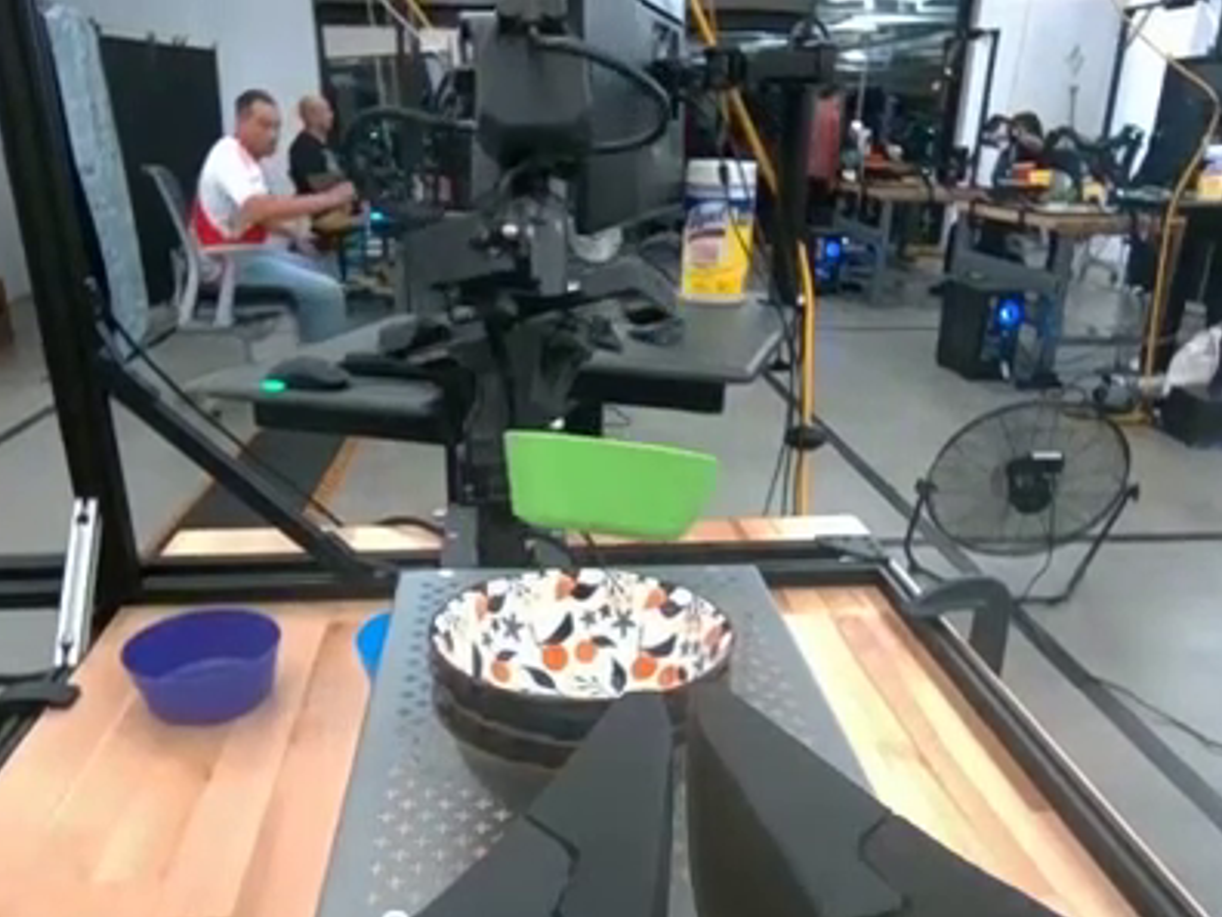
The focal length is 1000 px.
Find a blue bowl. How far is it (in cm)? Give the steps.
Location: (183, 693)
Opposite edges: (124, 666), (273, 666)
Size in pixels = 273 - 124 = 149 px
True size: about 11.7 cm
Depth = focal length * true size / size in pixels = 1000 * 11.7 / 149 = 78.5 cm
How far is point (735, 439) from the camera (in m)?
3.768
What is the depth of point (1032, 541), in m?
2.869
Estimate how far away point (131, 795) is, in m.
0.674
